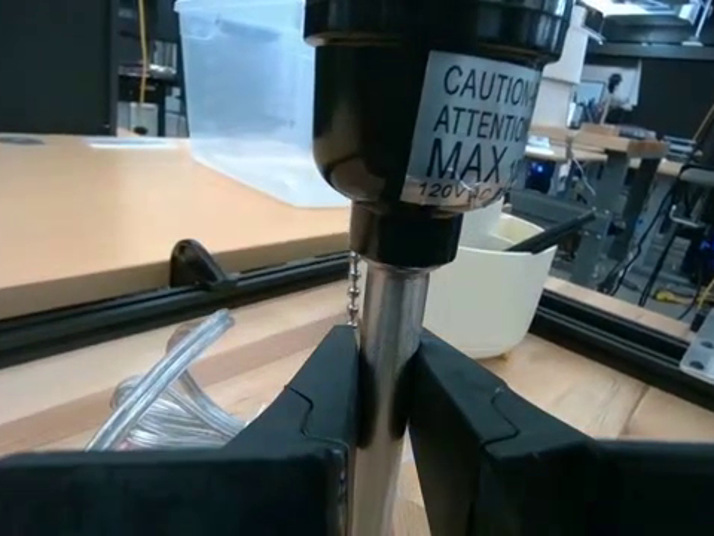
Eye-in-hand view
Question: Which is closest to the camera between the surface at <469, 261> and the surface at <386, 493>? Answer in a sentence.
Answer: Between the surface at <469, 261> and the surface at <386, 493>, the lens is nearest to the surface at <386, 493>.

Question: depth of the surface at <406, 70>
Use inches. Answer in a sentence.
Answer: The camera is separated from the surface at <406, 70> by 2.7in.

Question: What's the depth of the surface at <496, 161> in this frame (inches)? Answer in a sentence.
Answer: The z-distance from the camera to the surface at <496, 161> is 2.9in.

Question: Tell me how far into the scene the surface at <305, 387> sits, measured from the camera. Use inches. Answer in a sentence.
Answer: Looking through the camera, the surface at <305, 387> is about 3.0in away.

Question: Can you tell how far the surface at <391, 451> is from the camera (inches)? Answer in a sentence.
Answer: The range from the camera to the surface at <391, 451> is 3.6in.

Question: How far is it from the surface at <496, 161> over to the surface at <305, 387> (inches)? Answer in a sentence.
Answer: The actual distance between the surface at <496, 161> and the surface at <305, 387> is close to 1.8in.

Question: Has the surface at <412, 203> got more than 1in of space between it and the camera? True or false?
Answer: True

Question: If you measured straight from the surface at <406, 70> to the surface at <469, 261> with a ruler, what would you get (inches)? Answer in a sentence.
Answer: The real-world distance between the surface at <406, 70> and the surface at <469, 261> is approximately 10.3in.

